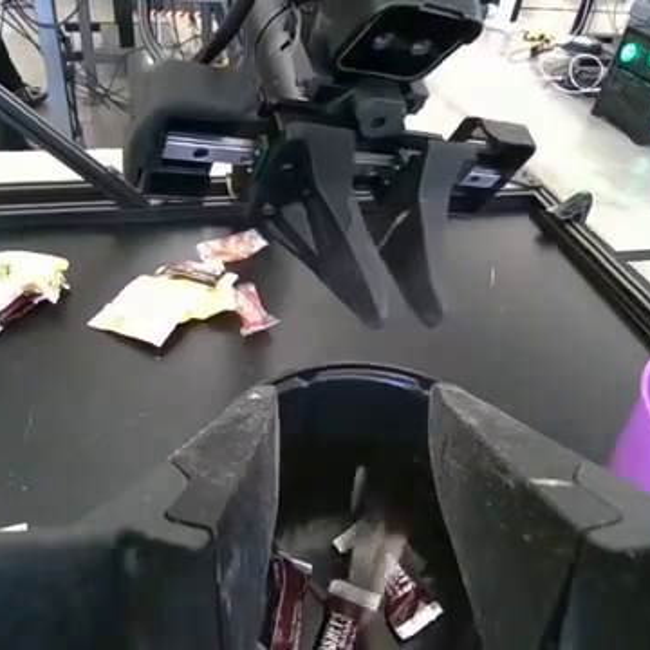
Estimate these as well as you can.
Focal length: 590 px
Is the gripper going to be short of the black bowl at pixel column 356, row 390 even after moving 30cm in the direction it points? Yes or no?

No

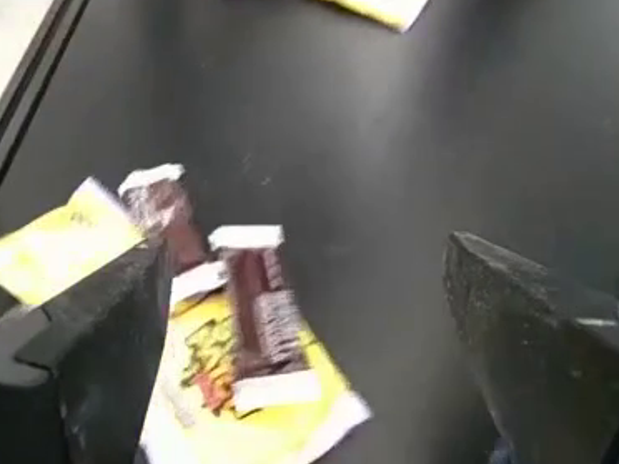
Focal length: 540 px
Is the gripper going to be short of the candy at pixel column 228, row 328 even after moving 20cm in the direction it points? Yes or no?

No

